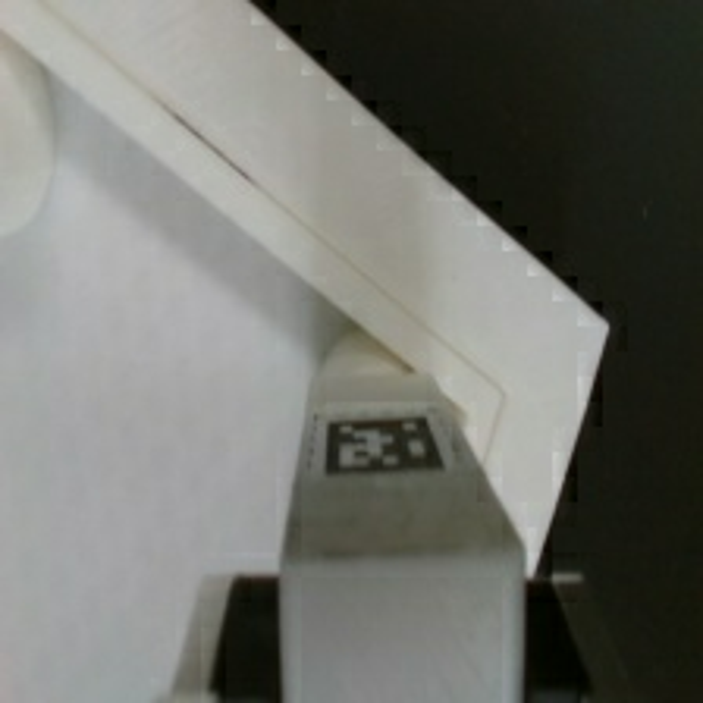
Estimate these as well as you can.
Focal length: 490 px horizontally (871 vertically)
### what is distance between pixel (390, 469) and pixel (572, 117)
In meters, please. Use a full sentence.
The vector from pixel (390, 469) to pixel (572, 117) has a length of 0.104 m.

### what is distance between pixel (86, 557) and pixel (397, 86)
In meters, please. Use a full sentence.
The vector from pixel (86, 557) to pixel (397, 86) has a length of 0.124 m.

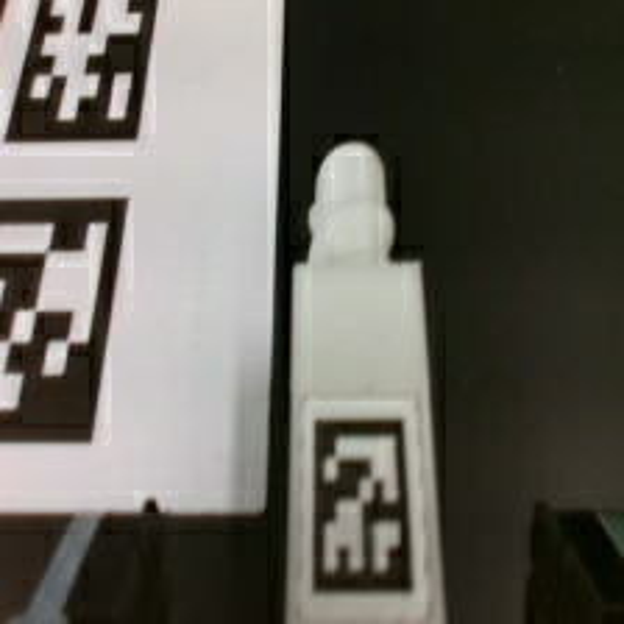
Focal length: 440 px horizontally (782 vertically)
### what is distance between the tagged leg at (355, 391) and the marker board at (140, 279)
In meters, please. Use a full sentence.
The vector from the tagged leg at (355, 391) to the marker board at (140, 279) has a length of 0.078 m.

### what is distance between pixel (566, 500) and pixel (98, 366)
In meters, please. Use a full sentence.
The vector from pixel (566, 500) to pixel (98, 366) has a length of 0.133 m.

